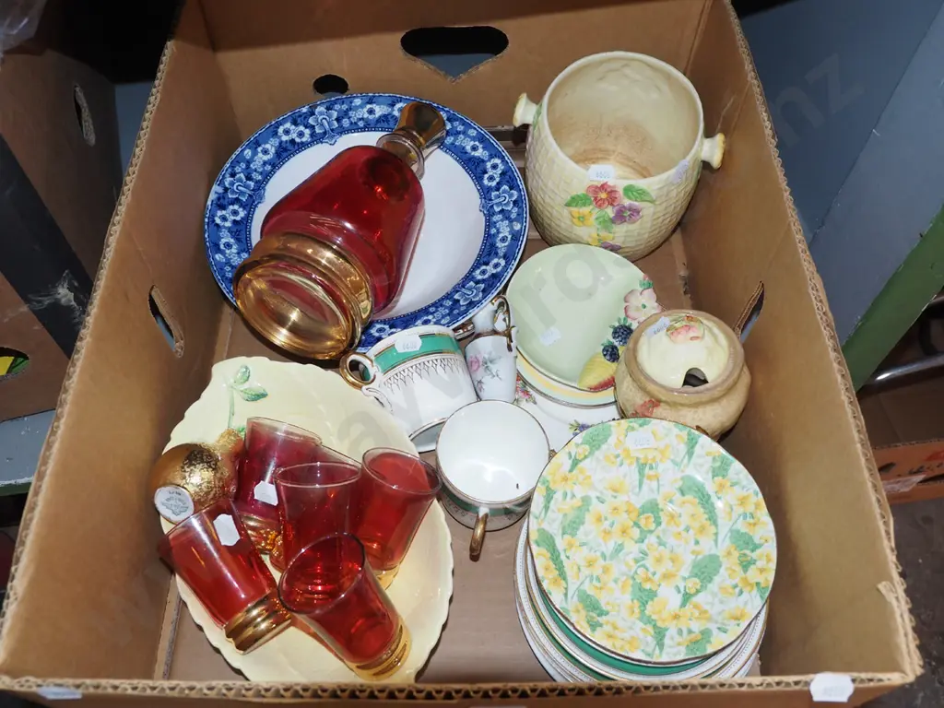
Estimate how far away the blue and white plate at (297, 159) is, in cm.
65.5
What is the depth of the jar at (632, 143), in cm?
66.3
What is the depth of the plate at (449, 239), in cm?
65.5
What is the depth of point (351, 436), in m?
0.54
